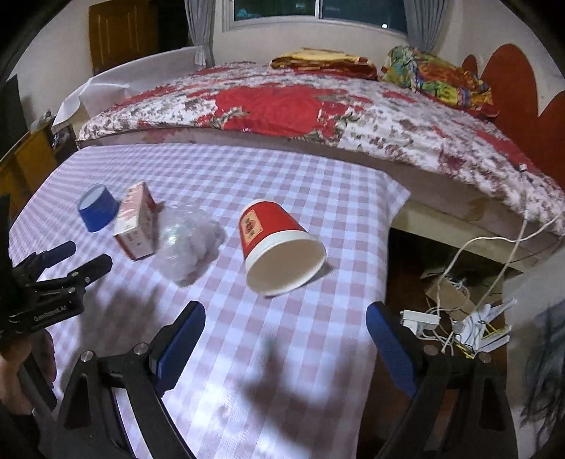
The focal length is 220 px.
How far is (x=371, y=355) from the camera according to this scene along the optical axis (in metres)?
0.168

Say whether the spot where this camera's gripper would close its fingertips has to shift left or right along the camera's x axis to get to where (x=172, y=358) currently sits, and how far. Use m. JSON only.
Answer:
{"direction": "left", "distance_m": 0.046}

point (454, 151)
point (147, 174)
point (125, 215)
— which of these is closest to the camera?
point (125, 215)

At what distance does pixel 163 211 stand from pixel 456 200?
0.534m

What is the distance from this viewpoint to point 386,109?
1.180 feet

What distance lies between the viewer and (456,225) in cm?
40.3

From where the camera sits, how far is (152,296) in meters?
0.207

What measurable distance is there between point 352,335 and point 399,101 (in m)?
0.649

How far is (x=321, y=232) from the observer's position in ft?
0.845

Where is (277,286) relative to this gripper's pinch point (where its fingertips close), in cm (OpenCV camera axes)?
(-0.9, 0.5, 7.7)

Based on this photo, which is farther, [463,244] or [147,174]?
[463,244]

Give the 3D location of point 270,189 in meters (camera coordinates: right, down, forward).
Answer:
(-0.022, -0.081, 0.314)

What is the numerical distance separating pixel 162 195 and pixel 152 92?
84.4 centimetres

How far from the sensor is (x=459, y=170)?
0.301m

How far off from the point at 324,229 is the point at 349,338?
0.438 ft

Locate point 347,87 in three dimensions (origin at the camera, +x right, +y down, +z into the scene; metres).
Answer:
(0.184, -0.466, 0.503)

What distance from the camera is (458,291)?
534 mm

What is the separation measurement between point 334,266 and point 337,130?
10.65 inches

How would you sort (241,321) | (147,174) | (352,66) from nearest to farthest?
(241,321), (147,174), (352,66)

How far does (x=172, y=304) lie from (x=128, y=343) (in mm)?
74

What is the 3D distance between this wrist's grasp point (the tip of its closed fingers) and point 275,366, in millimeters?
78

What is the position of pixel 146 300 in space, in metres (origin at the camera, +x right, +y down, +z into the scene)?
(-0.158, 0.065, 0.203)

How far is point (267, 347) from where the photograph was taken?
175 mm

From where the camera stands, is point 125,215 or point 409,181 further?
point 409,181

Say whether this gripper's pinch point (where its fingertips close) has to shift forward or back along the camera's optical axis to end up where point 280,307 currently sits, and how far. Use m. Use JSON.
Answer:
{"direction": "forward", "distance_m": 0.071}

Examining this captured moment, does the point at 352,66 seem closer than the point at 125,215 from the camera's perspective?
No

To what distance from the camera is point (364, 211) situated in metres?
0.277
